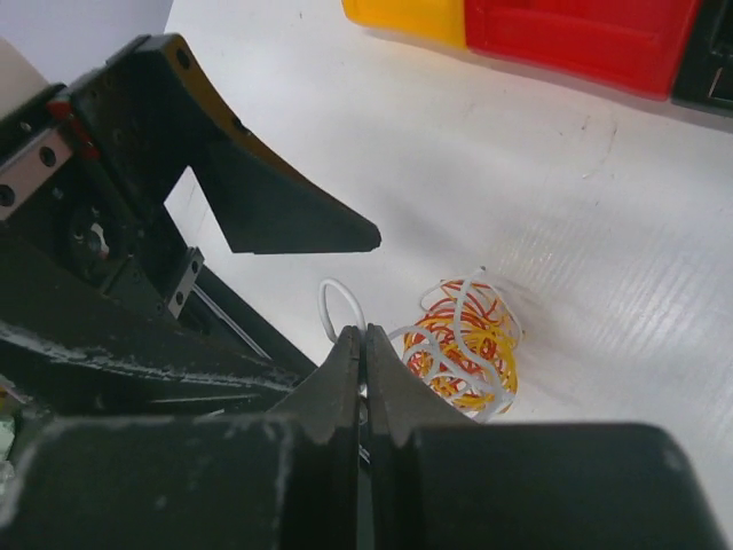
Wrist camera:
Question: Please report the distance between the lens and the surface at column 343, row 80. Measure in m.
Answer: 0.382

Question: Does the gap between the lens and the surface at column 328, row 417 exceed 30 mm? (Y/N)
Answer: Y

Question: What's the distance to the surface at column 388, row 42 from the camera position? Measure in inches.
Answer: 14.0

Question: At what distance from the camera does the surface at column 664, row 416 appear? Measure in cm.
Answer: 21.9

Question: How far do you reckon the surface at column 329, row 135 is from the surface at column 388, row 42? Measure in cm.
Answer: 8.8

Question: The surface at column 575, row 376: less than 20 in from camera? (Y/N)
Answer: Y

